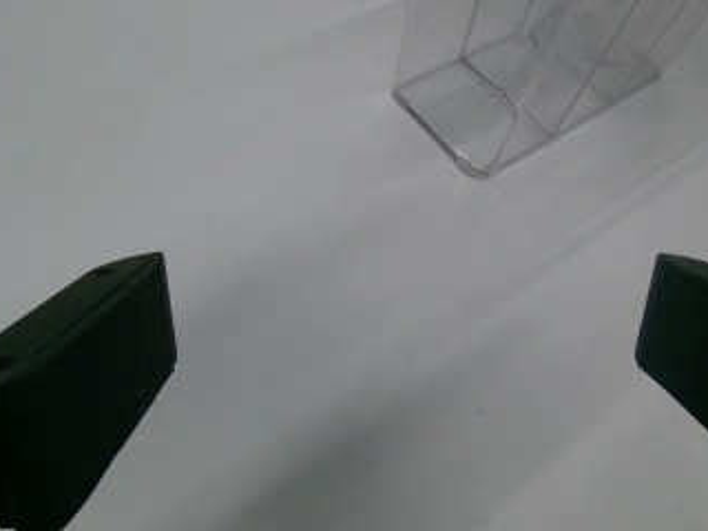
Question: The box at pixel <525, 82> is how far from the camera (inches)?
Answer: 6 inches.

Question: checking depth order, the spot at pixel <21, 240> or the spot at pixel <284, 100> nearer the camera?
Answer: The spot at pixel <21, 240>.

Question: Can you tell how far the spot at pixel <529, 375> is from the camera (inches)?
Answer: 6 inches.

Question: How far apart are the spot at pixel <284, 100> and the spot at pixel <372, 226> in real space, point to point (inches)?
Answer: 3 inches.

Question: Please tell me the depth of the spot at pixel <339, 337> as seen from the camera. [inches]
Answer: 6 inches.

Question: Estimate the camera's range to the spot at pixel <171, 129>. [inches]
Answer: 8 inches.

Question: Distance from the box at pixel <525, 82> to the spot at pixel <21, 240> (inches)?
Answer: 7 inches.

